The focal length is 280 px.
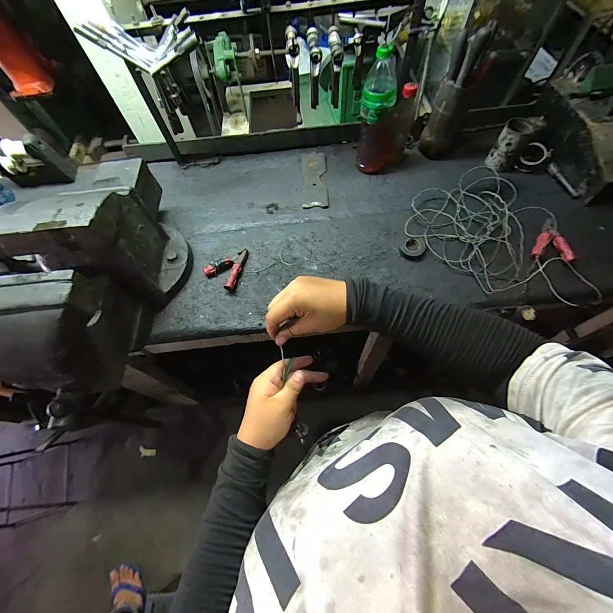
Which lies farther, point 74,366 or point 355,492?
point 74,366

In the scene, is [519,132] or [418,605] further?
[519,132]

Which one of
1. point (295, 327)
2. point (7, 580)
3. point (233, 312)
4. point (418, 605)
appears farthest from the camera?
point (7, 580)

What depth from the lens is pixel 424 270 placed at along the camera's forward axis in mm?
661

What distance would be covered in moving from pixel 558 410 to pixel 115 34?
36.24 inches

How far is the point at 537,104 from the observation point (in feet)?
2.518

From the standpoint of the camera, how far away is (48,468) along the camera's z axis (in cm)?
128.2

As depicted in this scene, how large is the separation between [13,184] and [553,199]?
1.532m

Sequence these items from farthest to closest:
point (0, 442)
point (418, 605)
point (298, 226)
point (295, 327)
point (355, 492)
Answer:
point (0, 442), point (298, 226), point (295, 327), point (355, 492), point (418, 605)

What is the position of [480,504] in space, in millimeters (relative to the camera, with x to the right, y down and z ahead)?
(109, 124, 176)

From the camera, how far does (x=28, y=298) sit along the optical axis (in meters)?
0.353

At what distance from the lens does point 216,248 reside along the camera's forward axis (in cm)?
71.8

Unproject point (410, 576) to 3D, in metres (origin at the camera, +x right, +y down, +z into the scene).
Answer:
(0.058, 0.150, 0.156)

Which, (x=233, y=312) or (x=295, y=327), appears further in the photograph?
(x=233, y=312)

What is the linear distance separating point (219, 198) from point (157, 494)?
1.297m

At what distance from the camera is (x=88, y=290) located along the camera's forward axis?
0.385m

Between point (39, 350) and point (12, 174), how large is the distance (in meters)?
0.787

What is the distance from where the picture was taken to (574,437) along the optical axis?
21.2 cm

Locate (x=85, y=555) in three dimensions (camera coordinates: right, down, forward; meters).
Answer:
(-0.880, 0.991, 1.119)

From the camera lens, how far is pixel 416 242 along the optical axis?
0.684m

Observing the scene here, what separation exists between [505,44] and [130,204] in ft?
3.283

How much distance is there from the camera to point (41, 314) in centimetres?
35.0

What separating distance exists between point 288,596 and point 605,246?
0.953 m
